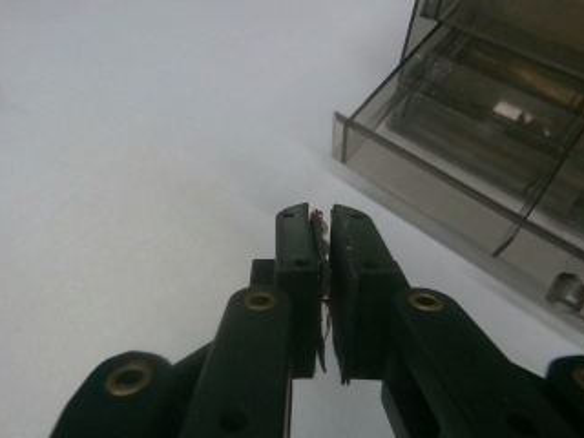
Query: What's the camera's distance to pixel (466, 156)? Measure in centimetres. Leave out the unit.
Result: 21.0
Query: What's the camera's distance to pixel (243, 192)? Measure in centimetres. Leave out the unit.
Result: 21.5
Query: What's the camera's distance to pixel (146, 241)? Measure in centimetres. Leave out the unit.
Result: 20.1
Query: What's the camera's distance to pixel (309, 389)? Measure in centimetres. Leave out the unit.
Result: 16.5
